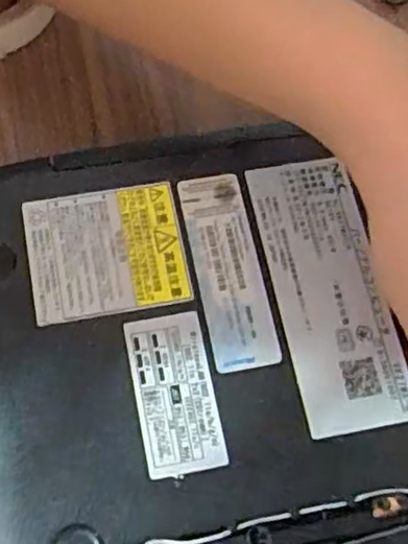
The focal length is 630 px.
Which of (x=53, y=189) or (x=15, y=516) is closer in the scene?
(x=15, y=516)

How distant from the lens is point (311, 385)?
0.23 metres

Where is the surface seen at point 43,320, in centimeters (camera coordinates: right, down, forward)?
(-5.5, 1.6, 21.5)

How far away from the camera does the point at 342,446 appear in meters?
0.23

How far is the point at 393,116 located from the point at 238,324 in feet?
0.30

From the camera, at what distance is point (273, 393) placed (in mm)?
223

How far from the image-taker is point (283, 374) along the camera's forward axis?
225mm

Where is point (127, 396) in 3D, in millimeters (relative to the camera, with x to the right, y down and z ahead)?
(-26, 40, 216)

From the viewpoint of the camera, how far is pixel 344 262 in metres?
0.24

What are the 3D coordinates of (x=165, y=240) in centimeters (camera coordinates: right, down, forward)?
(-1.4, -1.2, 22.8)

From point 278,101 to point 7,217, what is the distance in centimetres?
10.5

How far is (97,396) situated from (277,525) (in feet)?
0.23

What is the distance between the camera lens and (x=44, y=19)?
26.5 centimetres

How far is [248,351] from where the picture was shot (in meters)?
0.23

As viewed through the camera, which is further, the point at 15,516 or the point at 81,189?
the point at 81,189

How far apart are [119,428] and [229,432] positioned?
0.04m

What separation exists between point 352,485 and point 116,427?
0.08m

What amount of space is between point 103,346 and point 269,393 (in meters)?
0.06

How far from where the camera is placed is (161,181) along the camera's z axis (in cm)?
23.1

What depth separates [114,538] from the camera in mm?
207
